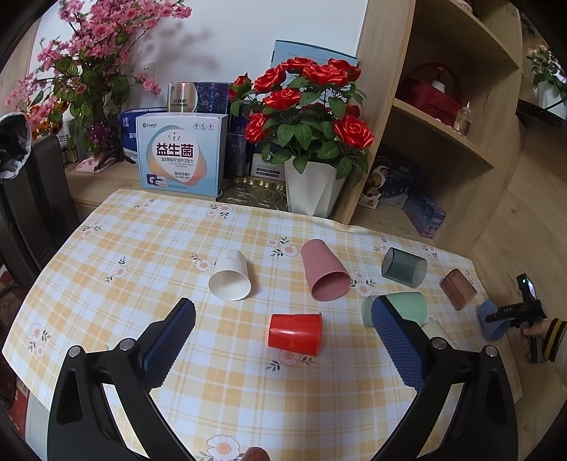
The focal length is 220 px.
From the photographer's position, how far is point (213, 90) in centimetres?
51.3

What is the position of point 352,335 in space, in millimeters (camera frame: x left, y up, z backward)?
(-114, -163, -316)

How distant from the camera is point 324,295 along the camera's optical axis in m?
0.368

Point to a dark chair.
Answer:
[32,199]

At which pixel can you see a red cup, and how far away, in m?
[295, 333], 0.254 m

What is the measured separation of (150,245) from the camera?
1.251ft

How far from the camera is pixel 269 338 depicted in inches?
10.20

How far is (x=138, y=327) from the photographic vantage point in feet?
0.825

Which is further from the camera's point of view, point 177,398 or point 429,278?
point 429,278

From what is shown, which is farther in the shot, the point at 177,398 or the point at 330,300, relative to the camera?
the point at 330,300

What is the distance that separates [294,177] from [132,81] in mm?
817

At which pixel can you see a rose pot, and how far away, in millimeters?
[314, 192], 502 millimeters

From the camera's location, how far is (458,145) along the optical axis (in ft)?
1.646

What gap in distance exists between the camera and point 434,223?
2.079 ft

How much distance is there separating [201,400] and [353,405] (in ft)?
0.665

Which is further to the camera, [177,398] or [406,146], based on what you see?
[406,146]

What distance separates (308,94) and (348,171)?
0.167m

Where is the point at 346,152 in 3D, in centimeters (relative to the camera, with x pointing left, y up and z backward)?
(-13.1, 16.9, -40.8)

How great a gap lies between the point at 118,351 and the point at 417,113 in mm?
558

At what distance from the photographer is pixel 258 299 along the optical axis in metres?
0.343
